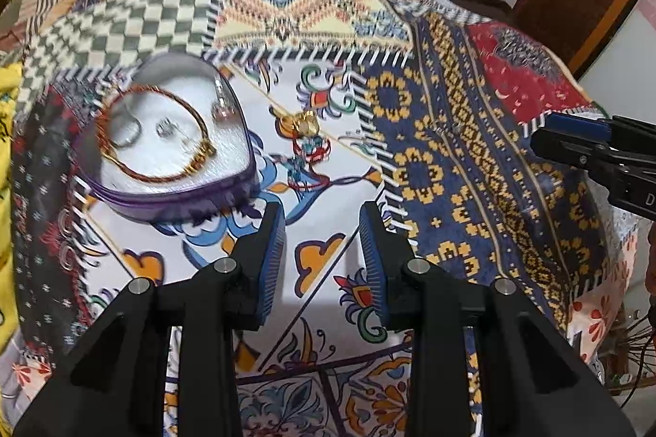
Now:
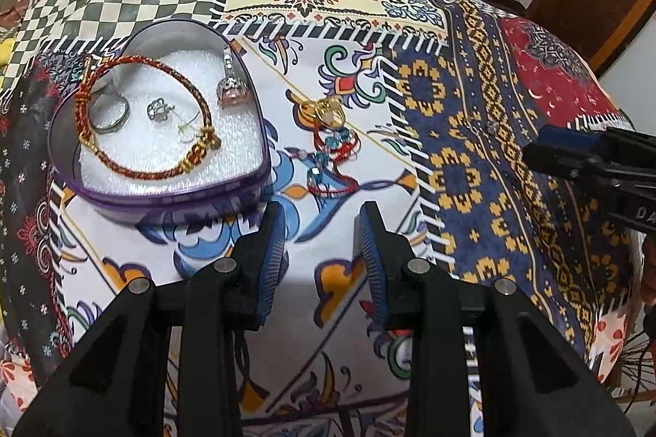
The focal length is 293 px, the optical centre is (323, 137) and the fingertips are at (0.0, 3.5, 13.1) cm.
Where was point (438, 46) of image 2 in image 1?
[404, 58]
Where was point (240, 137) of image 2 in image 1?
[231, 147]
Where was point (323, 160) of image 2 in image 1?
[300, 162]
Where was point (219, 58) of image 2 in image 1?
[211, 83]
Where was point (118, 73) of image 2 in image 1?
[129, 99]
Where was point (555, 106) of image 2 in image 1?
[521, 103]
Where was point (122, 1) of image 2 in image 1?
[125, 33]
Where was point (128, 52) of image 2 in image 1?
[137, 82]
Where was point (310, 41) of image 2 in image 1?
[288, 62]
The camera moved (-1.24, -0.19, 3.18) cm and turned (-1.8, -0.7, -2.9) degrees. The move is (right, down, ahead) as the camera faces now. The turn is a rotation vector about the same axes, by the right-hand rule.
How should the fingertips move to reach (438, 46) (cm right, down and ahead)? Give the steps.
Match in image 1: (404, 58)
Lens distortion: too large to triangulate
Depth by eye ≈ 20.4 cm
Right of the camera ≈ 8.9 cm
Down from the camera ≈ -7.0 cm
Offset = (right, down, depth) - fingertips = (8.9, -7.0, 20.4) - (0.0, 3.5, 13.1) = (8.9, -10.5, 7.3) cm
Between the fingers? no
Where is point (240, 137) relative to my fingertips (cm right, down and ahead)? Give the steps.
Match in image 1: (231, 147)
Lens distortion: small
Corrected for the turn = (231, 147) rotated by (1.8, 0.7, 2.9) degrees = (235, 133)
Parallax in x = 235 - 240 = -5 px, too small to triangulate
Depth by eye ≈ 11.3 cm
Right of the camera = (x - centre x) · depth / focal length = (240 - 323) · 11.3 / 293 = -3.2 cm
Down from the camera = (y - centre y) · depth / focal length = (137 - 137) · 11.3 / 293 = 0.0 cm
Offset = (right, down, depth) - fingertips = (-3.2, 0.0, 11.3) - (0.0, 3.5, 13.1) = (-3.2, -3.5, -1.8) cm
Between the fingers? no
